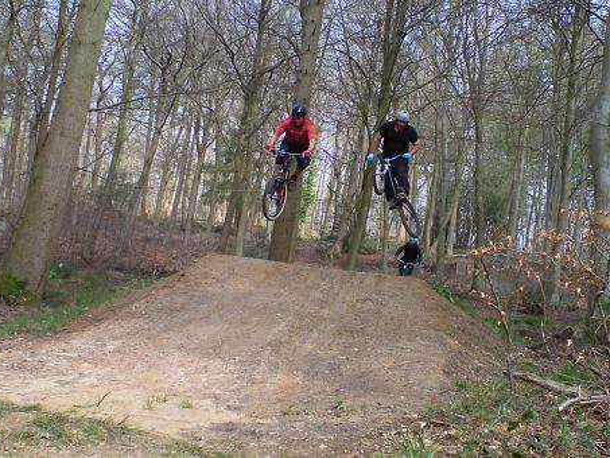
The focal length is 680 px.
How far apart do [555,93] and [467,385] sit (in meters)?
12.1

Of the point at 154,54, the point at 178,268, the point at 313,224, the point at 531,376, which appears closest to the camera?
the point at 531,376

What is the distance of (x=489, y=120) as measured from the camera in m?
21.2

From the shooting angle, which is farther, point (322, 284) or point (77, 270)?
point (77, 270)

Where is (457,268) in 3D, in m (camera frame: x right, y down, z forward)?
(5.90, 1.54, 26.32)

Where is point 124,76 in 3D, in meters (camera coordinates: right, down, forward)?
(-6.66, -5.65, 25.57)

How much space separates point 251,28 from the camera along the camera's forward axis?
735 inches

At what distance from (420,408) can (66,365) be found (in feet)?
12.1

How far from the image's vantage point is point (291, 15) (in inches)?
878

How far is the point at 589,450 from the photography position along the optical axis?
3.93 metres

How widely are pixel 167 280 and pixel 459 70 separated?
12876mm

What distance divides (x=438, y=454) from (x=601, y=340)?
465cm

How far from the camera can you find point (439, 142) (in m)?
25.7

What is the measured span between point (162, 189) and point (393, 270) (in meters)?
11.4

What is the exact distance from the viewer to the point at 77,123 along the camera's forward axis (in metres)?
11.0

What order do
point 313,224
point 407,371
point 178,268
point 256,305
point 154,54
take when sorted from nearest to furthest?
1. point 407,371
2. point 256,305
3. point 178,268
4. point 154,54
5. point 313,224

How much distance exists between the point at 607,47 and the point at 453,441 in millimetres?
7683

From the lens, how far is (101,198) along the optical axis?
1795cm

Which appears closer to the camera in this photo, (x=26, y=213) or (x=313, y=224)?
(x=26, y=213)

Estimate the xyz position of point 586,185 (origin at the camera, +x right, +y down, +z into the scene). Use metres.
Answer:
(12.03, -1.87, 28.83)

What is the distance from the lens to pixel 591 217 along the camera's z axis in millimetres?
4118

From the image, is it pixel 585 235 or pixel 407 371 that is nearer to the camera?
pixel 585 235

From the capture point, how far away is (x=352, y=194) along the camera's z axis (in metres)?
27.5
